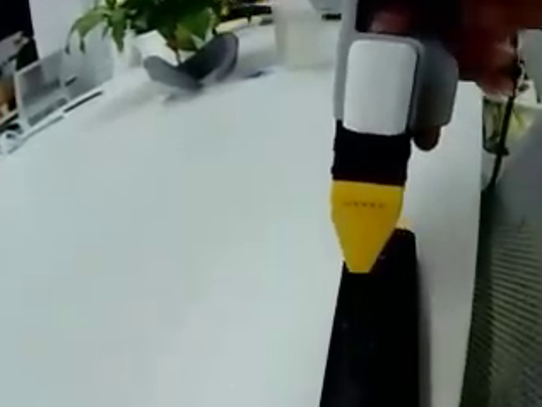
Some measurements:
How distant is the spot at (77,129) from the white table at pixel (93,332)? Use a full sentence. Answer: A straight line from the white table at pixel (93,332) to the spot at (77,129) would be 559 millimetres long.
Camera-to-white table at pixel (93,332) range? Use a full sentence. Answer: As far as I can tell, the white table at pixel (93,332) is 193 millimetres from the camera.
What is the depth value of the spot at (464,269)? Use a full sentence. Answer: The spot at (464,269) has a depth from the camera of 171 millimetres.
Estimate depth: the black remote control at pixel (366,383). Use a full sentence. Answer: From where the picture was taken, the black remote control at pixel (366,383) is about 113 millimetres away.
Please report the distance between the lens and the spot at (426,142). Use a full sentence. Answer: Measured from the camera, the spot at (426,142) is 139 millimetres away.
